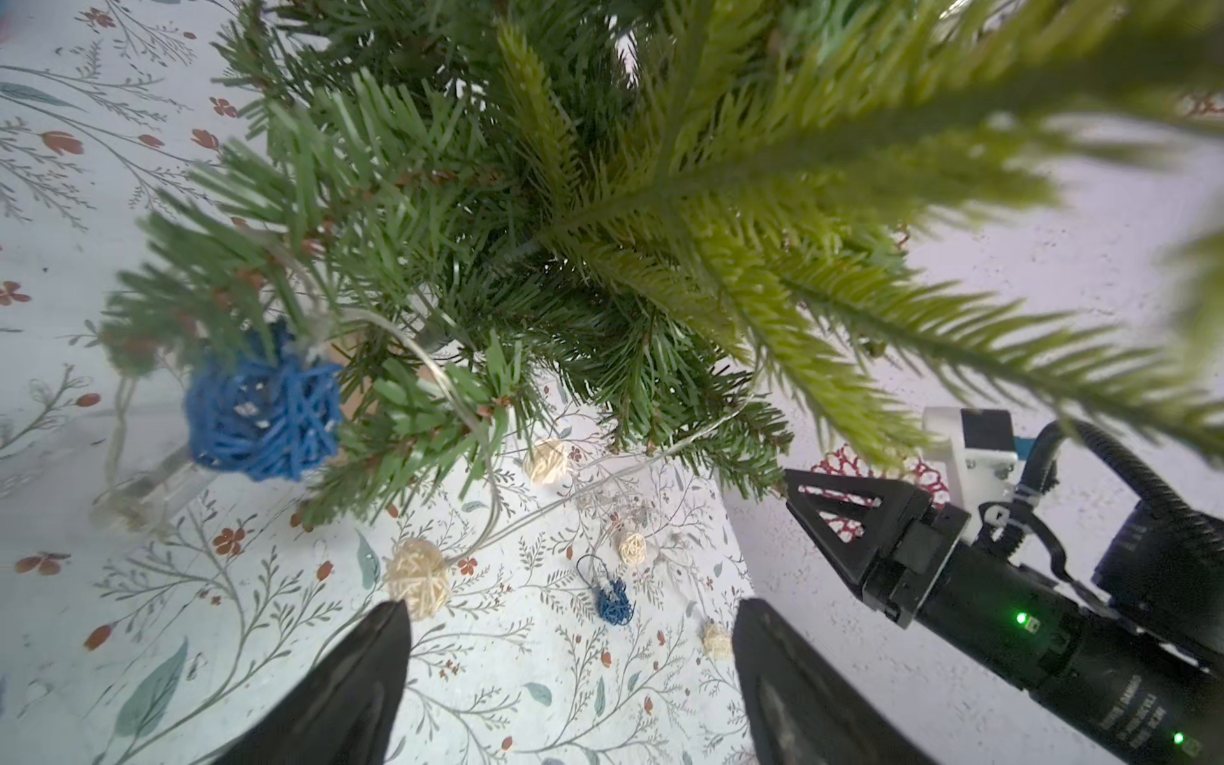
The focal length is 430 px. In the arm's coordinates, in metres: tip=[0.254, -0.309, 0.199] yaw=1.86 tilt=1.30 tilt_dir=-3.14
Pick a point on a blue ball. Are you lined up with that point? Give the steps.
Blue ball: at (265, 415)
Going straight down, the gripper lands at: (282, 701)
Offset right in the image ≈ -0.071 m
Offset up in the image ≈ 0.025 m
Image right, in the arm's axes = (cos(yaw), sin(yaw)) = (cos(1.86), sin(1.86)) = (-0.285, 0.958)
Image up, in the arm's axes = (-sin(yaw), cos(yaw)) = (-0.958, -0.285)
Move = offset right × image right + offset up × image up = -0.071 × (-0.285, 0.958) + 0.025 × (-0.958, -0.285) = (-0.004, -0.075) m
Target = tip + move = (0.254, -0.309) + (-0.004, -0.075) = (0.250, -0.384) m
Length of the move = √((-0.004)² + (-0.075)²) = 0.075 m
Lined up (within 0.02 m)? 0.075 ≥ 0.02, so no
